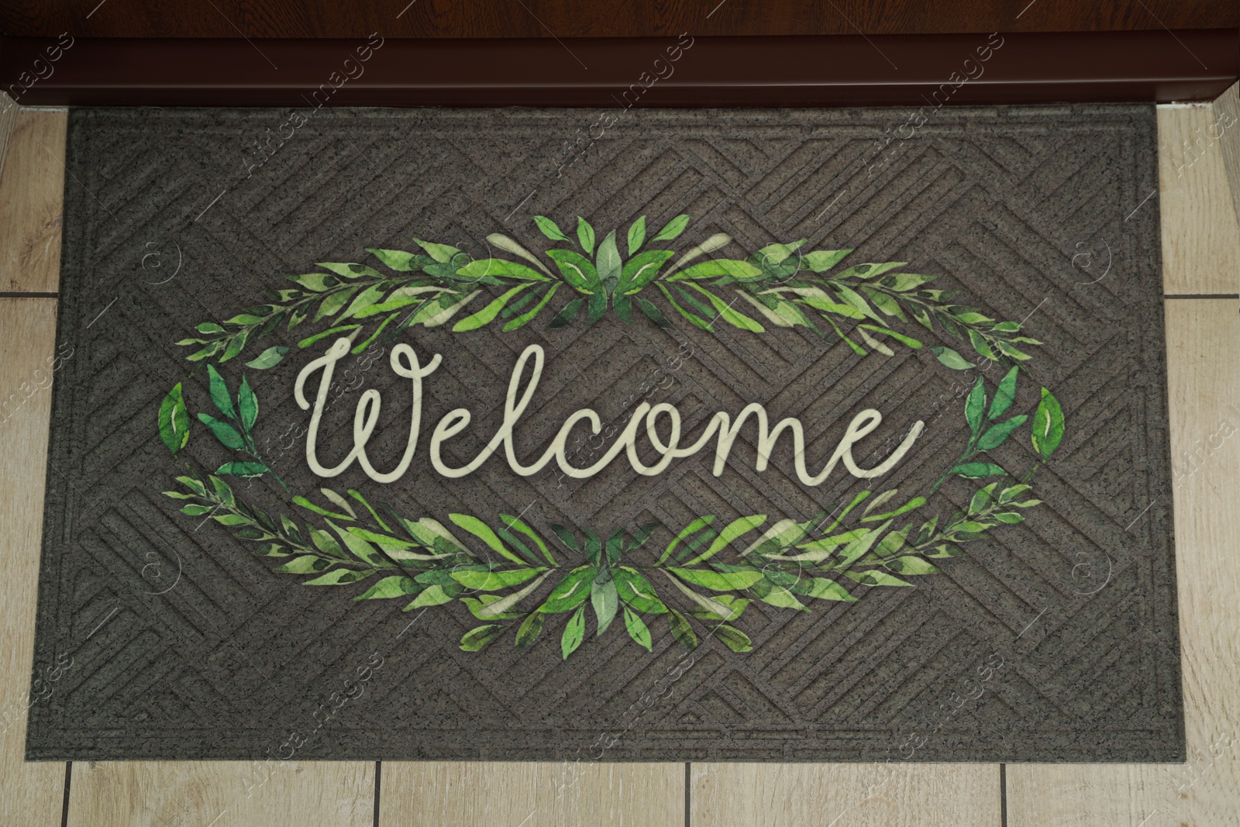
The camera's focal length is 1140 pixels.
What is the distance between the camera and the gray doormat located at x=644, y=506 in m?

0.77 meters

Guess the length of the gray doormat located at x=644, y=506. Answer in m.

0.75 meters

